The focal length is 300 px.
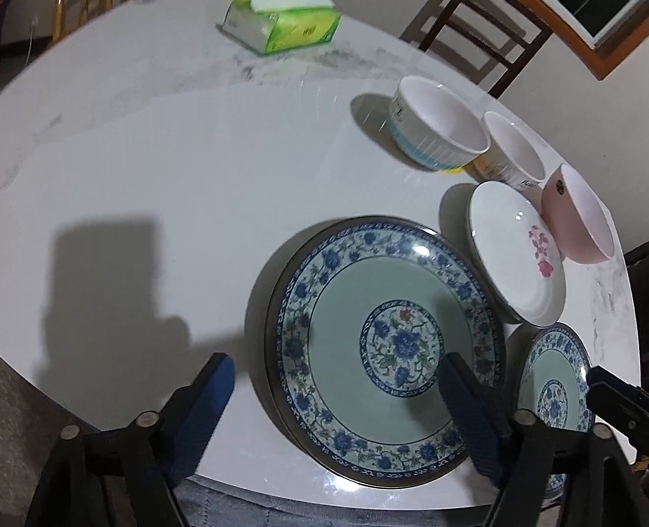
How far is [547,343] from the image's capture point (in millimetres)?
255

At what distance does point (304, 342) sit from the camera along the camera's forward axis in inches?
7.33

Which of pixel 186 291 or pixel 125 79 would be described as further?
pixel 125 79

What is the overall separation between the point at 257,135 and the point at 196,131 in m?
0.057

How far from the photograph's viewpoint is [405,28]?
0.846 metres

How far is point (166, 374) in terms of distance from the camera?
0.159m

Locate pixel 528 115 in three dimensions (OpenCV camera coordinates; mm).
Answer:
(875, -658, 988)

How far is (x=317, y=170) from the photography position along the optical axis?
0.844 feet

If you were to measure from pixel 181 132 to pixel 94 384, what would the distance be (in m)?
0.213

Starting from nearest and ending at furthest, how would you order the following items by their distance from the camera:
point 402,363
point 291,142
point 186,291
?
point 186,291 → point 402,363 → point 291,142

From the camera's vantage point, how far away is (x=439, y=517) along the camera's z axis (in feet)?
0.642

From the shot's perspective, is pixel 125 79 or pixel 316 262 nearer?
pixel 316 262

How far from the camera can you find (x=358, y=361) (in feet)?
0.642

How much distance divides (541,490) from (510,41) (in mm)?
1305

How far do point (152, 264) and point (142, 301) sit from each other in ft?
0.086

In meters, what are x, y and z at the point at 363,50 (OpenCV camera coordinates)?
(0.058, -0.343, 0.398)

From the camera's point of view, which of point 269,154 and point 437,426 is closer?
point 437,426

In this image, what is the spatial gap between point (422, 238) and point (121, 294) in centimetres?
23.0

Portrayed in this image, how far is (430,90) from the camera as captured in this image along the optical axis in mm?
294

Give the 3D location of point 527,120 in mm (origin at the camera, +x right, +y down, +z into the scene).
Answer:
(879, -644, 1008)

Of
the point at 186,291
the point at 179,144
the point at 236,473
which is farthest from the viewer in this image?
the point at 179,144

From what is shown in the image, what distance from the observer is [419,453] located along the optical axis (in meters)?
0.173

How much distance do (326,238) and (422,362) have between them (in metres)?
0.115
